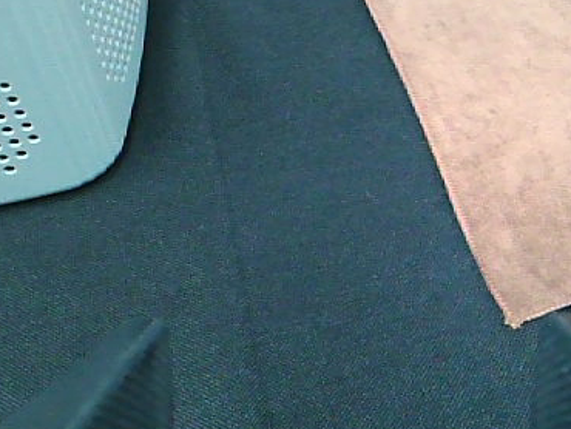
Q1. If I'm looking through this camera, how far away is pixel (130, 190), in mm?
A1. That's 467 mm.

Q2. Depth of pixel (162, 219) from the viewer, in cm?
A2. Depth: 45.1 cm.

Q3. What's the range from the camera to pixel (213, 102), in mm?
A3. Somewhere near 507 mm.

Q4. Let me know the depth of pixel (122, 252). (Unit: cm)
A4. Somewhere near 43.9 cm.

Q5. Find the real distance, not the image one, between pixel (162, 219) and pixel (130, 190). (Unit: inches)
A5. My estimate is 1.3 in.

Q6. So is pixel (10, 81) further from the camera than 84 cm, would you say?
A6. No.

